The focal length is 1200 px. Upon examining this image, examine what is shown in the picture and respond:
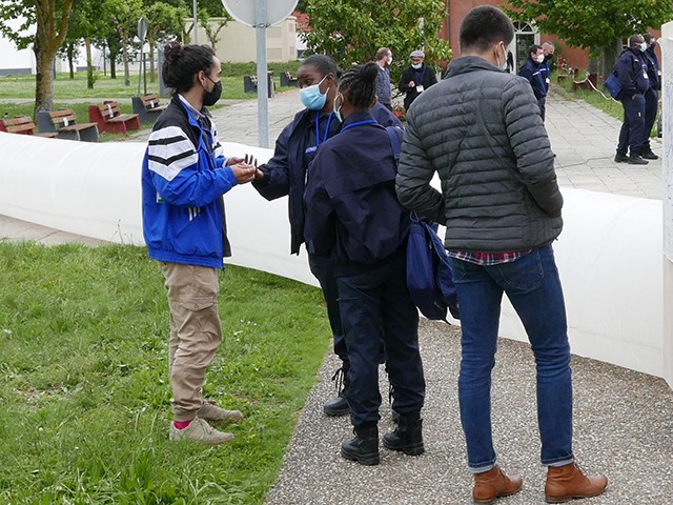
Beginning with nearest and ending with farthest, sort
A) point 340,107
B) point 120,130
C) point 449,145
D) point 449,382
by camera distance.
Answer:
1. point 449,145
2. point 340,107
3. point 449,382
4. point 120,130

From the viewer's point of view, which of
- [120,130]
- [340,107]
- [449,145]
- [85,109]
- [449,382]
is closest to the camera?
[449,145]

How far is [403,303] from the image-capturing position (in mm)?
5182

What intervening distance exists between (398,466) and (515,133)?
5.43ft

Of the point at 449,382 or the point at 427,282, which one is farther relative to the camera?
the point at 449,382

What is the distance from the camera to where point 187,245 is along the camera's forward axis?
5133mm

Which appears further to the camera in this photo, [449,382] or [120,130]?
[120,130]

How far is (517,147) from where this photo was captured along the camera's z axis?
163 inches

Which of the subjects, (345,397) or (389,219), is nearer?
(389,219)

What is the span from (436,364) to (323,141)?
1773mm

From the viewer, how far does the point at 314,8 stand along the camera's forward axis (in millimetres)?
23815

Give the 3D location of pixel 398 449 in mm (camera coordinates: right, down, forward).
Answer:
(269, 863, 5268)

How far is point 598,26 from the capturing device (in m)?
34.3

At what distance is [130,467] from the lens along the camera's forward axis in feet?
14.8

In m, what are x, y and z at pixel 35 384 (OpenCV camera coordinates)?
(-1.60, 0.70, 6.40)

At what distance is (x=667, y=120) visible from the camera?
5129 mm

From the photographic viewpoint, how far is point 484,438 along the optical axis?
4.59 meters

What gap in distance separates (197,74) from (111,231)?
17.8 feet

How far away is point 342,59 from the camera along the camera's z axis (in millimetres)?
24093

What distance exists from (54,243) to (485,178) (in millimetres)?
7168

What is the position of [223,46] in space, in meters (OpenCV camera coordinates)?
(-6.57, -11.95, 69.98)

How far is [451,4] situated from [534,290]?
132 ft

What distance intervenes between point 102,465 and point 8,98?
119 feet
